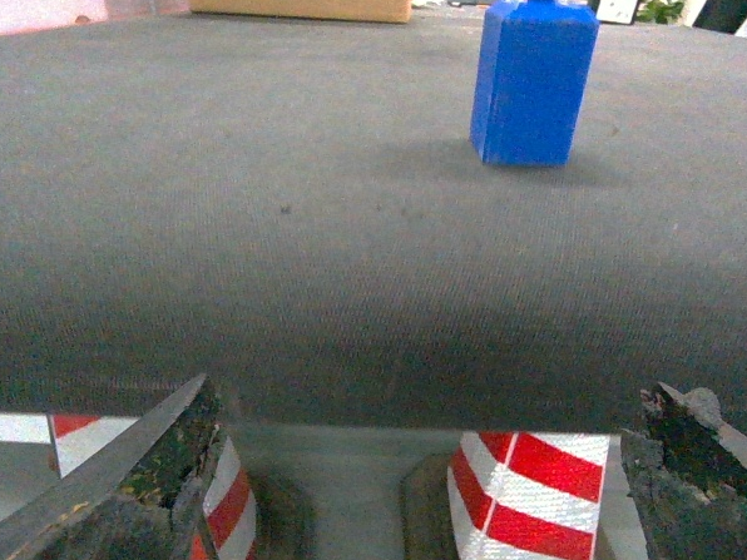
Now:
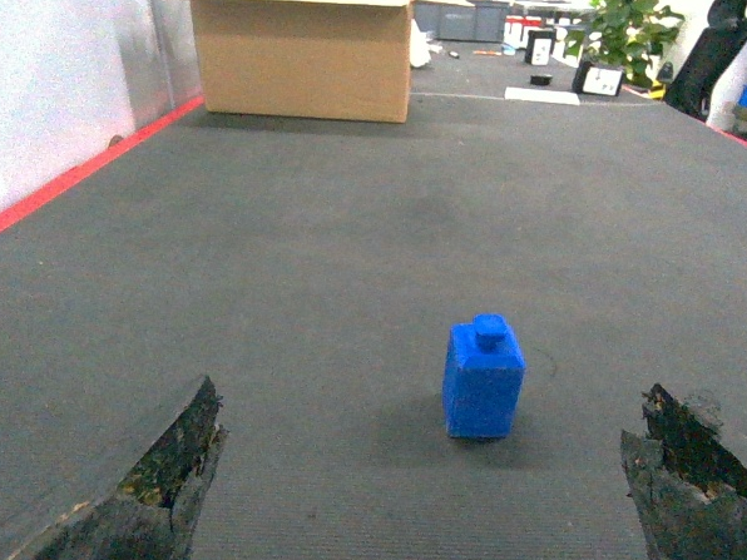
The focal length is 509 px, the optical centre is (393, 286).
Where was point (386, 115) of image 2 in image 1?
[387, 14]
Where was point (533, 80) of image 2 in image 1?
hidden
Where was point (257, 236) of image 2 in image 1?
[236, 59]
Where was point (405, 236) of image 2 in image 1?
[412, 65]
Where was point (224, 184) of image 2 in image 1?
[202, 38]
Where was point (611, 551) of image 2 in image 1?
[744, 249]
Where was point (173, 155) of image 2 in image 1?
[146, 26]
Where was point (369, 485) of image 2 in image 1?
[373, 191]
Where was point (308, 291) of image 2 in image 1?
[295, 84]
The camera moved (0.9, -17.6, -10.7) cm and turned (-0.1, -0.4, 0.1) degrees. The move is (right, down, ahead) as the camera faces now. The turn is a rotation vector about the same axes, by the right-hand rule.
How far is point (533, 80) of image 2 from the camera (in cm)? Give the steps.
Match in image 1: hidden, so can't triangulate
Depth ~ 168.8 cm
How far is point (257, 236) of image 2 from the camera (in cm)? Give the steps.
Match in image 1: (236, 59)
Lens distortion: small
With the camera's turn undone = (236, 59) rotated by (0.1, 0.4, -0.1) degrees = (239, 59)
Disparity in y = 59 - 236 = -177 px
Pixels from centre = 59 - 286 = -227 px
Depth = (focal length * move down - pixels from centre * move ahead) / disparity = (509 * (-17.6) - (-227) * (-10.7)) / (-177) = (-8958.4 - 2428.9) / (-177) = -11387.3 / (-177) = 64.3 cm
